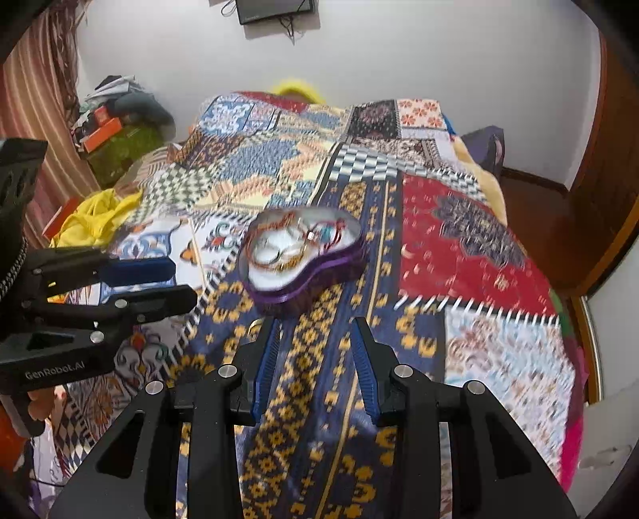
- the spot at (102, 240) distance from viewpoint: 0.453 metres.
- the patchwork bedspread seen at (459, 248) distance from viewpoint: 0.184 metres.
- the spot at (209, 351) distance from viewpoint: 0.163 metres.
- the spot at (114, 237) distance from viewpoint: 0.308 metres.
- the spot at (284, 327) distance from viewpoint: 0.170 metres.
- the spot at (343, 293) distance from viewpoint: 0.180 metres.
